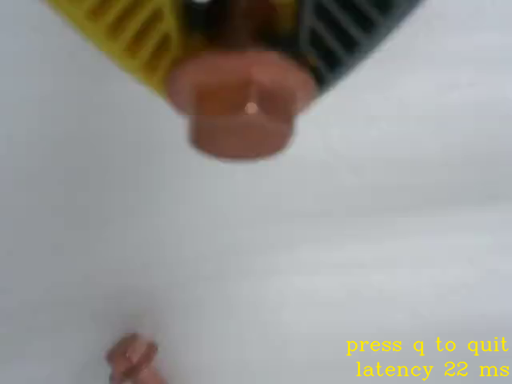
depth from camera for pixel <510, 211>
248 mm
